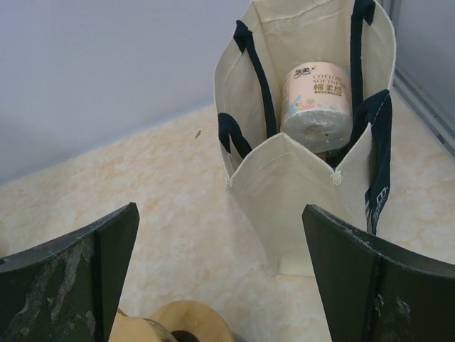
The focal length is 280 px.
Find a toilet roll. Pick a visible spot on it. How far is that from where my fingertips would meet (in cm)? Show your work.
Where the fingertips would meet: pixel (220, 211), depth: about 14.9 cm
Toilet roll: pixel (318, 107), depth: about 38.9 cm
Ahead = object depth - fingertip depth = 38.9 - 14.9 = 24.0 cm
Right of the fingertips: about 13.1 cm
Down from the fingertips: about -11.3 cm
Total distance = sqrt(ahead^2 + right^2 + down^2) = sqrt(24.0^2 + 13.1^2 + (-11.3)^2) = 29.6 cm
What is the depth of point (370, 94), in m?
0.348
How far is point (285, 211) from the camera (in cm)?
31.3
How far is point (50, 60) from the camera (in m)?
0.603
